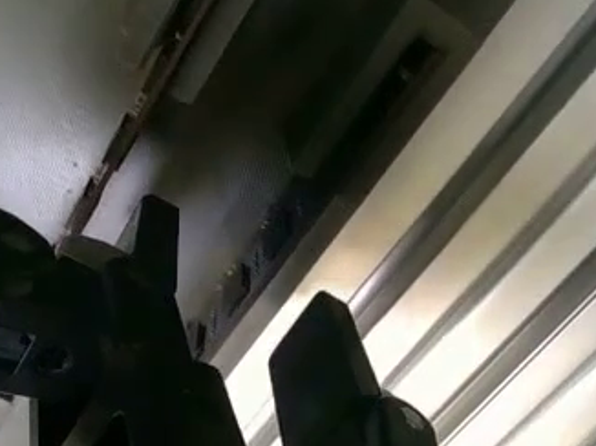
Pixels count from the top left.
Query: Camera distance of the point at (558,289)?
Result: 18.1 centimeters.
Query: Which is at a greater distance from the camera, the point at (351,293) or the point at (170,84)?
Result: The point at (351,293).
Query: Measure how far the point at (351,293) and the point at (170,84) are from each other.
Result: 7.1 centimeters.
Query: Less than 30 centimeters between the lens and the point at (589,269)?
Result: Yes.
Query: Which of the point at (507,180) and the point at (150,244) is at the greater distance from the camera?
Result: The point at (507,180).
Query: Please tell me the depth of the point at (282,37) as seen from the camera.
Result: 14.4 centimeters.
